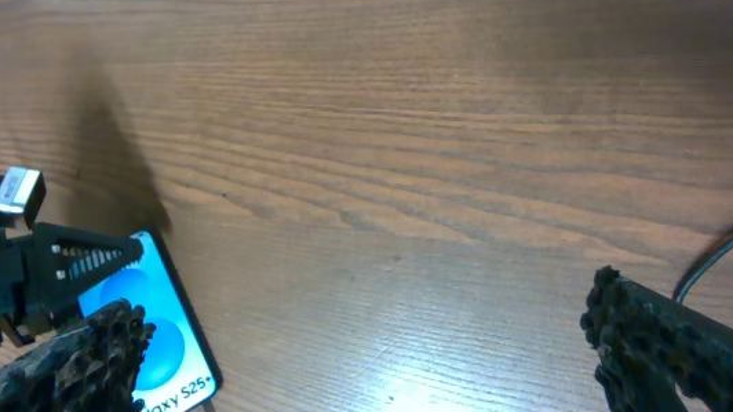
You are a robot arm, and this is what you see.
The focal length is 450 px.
> Along the direction of approach, how far does the phone at (178, 378) lie ahead of the tips?
Options: 83 cm | 39 cm | 18 cm | 8 cm
18 cm
> How far across, left or right, is the phone at (178, 378) from the jaws?
Options: right: 14 cm | left: 14 cm
left: 14 cm
